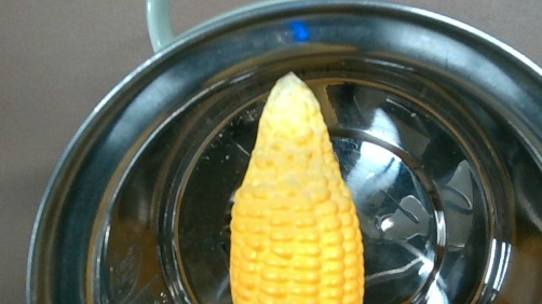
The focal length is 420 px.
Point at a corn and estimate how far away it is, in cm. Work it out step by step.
Position in the image: (298, 249)
Endpoints: (231, 245), (362, 245)
Span in the image = 362 - 231 = 131 px
Physical span: about 3.9 cm
Distance from the camera = focal length * physical span / span in the image = 420 * 3.9 / 131 = 12.5 cm
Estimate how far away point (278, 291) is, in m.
0.12
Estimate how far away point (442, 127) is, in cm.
21.1
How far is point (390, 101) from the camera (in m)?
0.21
